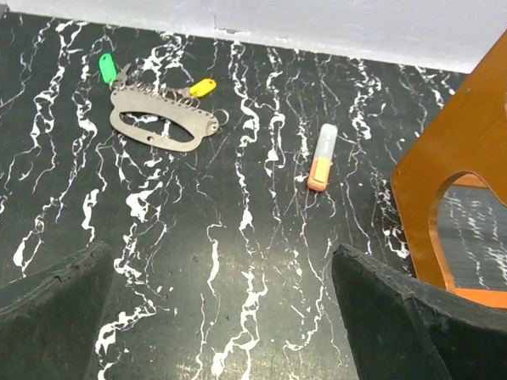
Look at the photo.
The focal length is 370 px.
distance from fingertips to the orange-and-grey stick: 36 cm
